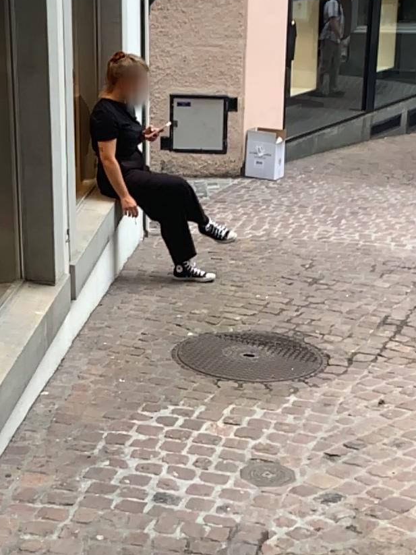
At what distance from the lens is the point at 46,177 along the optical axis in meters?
4.61

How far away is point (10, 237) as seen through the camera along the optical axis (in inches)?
181

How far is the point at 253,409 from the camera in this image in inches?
172

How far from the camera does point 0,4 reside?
428 centimetres

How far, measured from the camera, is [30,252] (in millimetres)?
4650

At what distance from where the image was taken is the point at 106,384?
460 centimetres

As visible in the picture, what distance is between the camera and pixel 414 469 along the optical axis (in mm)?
3758

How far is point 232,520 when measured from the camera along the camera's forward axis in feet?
11.2

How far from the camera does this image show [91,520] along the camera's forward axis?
339 cm
